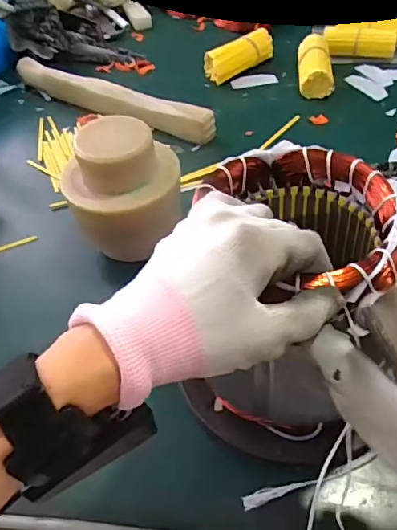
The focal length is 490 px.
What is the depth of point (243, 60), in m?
0.732
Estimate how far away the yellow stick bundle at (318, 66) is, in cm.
72.3
